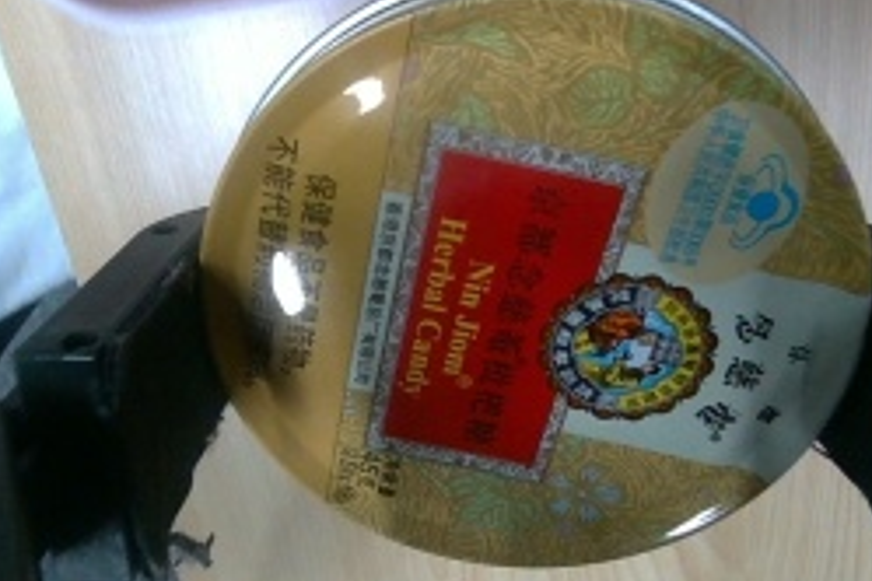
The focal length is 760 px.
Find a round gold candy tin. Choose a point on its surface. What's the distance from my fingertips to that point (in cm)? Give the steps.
Where the fingertips would meet: at (493, 264), depth ≈ 11.2 cm
Round gold candy tin: at (541, 253), depth ≈ 7.7 cm
Forward = object depth - fingertip depth = 7.7 - 11.2 = -3.5 cm
Right of the fingertips ≈ 0.2 cm
Down from the fingertips ≈ -0.3 cm
Total distance = √(forward² + right² + down²) = √((-3.5)² + 0.2² + (-0.3)²) = 3.5 cm
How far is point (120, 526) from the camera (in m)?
0.071
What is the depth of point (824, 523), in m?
0.322
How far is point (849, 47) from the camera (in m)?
0.246
